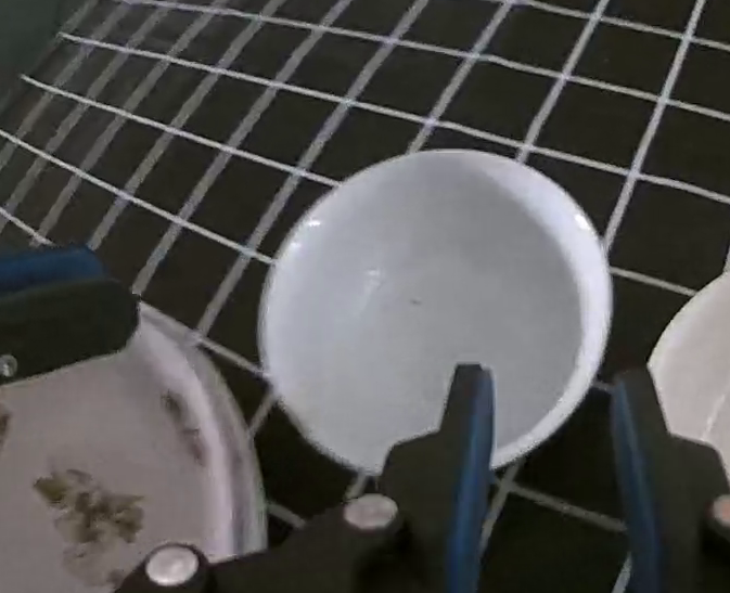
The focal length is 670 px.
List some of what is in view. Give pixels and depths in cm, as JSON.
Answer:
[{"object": "white shallow bowl", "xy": [436, 304], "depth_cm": 25.7}, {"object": "large flowered plate", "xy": [105, 510], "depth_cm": 25.5}]

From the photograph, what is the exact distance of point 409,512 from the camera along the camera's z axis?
0.287 ft

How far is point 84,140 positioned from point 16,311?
31.4 cm

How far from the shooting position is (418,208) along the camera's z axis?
0.24 metres

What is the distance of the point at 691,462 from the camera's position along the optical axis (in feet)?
0.27

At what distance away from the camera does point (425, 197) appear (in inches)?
9.55

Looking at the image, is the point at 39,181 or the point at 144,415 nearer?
the point at 144,415

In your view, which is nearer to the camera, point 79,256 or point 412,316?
point 79,256

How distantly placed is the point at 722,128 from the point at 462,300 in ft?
0.48

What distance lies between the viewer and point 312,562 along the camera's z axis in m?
0.08

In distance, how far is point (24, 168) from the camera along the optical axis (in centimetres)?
41.8

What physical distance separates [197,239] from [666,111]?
0.24 meters

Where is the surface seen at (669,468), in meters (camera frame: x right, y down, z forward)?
(0.041, 0.025, 0.083)

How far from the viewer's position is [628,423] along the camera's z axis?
9.4cm

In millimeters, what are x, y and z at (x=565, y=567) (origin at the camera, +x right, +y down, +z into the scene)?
(65, 97, 213)

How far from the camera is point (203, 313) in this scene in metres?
0.31

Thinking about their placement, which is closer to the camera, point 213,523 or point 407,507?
point 407,507

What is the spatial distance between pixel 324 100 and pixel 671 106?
0.596 feet
